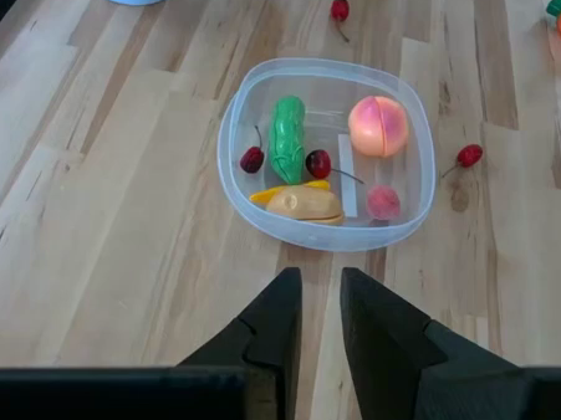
Measured from the camera, the point at (443, 119) is 407 millimeters away.
The point at (383, 113) is at a depth of 338 millimeters.
The point at (426, 234) lies at a distance from the point at (88, 358) of about 277 millimeters.
Comparing the point at (64, 101) and the point at (88, 358), the smaller distance from the camera belongs to the point at (88, 358).
In this photo, of the point at (426, 234) and the point at (128, 22), the one closer to the camera is the point at (426, 234).
Seen from the camera, the point at (525, 160) lies at a depth of 393 millimeters.
